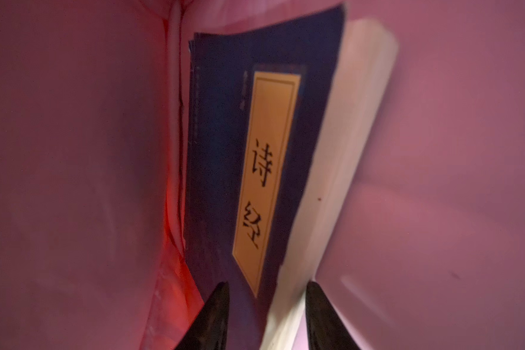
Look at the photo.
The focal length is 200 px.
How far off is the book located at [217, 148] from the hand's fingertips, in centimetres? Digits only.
8.3
